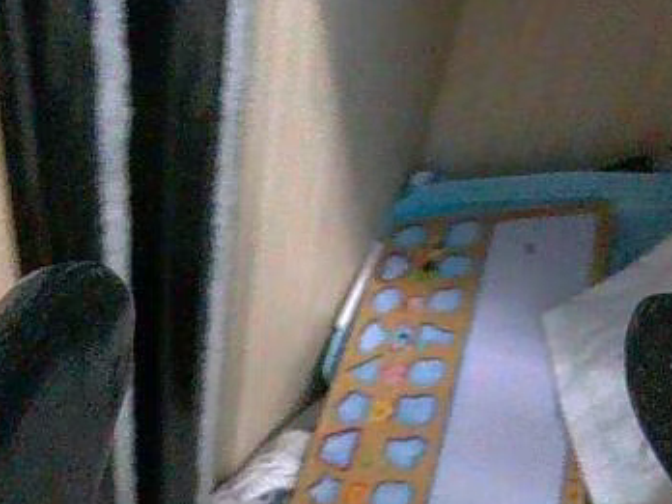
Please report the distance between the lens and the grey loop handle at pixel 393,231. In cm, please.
I can't answer that: there isn't a grey loop handle in the photo.

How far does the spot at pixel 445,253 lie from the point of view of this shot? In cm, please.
Around 68.2 cm.

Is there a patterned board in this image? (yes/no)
yes

